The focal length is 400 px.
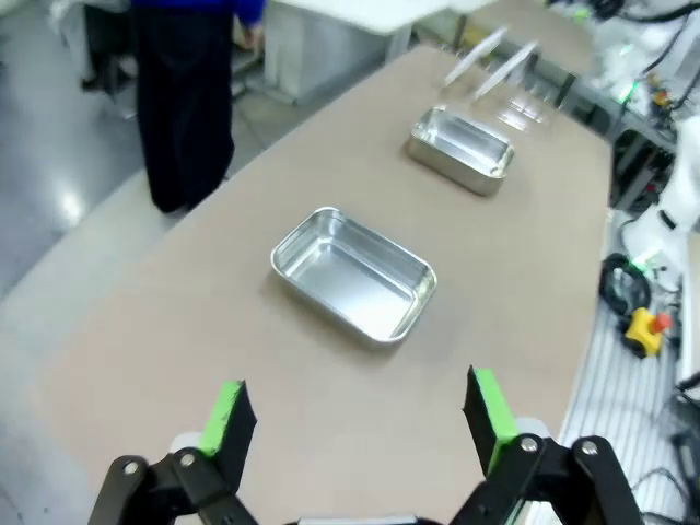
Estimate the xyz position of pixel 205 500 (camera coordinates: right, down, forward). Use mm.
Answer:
(-34, 55, 78)

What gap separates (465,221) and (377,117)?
284 mm

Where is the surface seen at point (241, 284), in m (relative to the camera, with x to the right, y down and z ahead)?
(-0.138, 0.021, 0.492)

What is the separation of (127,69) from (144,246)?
1.222 meters

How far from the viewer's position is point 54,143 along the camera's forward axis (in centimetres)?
178.7

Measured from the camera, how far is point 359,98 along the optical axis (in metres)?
0.767

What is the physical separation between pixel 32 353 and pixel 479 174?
1.631 m

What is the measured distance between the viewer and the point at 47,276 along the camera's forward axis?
4.461ft

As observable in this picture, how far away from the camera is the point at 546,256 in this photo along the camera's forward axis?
1.976 ft

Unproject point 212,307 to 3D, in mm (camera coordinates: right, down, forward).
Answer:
(-169, 49, 469)

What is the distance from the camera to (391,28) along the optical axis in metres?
1.033

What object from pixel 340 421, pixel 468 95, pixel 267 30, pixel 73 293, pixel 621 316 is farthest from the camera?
pixel 267 30

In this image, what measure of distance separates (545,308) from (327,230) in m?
0.341

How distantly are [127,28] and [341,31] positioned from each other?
130.0cm

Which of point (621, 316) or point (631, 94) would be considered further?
point (631, 94)

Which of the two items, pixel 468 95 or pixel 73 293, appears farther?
pixel 73 293

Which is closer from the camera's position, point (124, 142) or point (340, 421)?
point (340, 421)

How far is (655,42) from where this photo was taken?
1.134 meters

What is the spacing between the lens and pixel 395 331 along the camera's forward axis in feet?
1.579

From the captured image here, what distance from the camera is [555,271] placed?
587 millimetres

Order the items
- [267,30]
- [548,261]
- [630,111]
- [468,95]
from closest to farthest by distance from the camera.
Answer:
[548,261] → [468,95] → [630,111] → [267,30]

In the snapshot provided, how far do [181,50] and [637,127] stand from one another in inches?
75.32

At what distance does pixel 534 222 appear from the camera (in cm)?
64.3
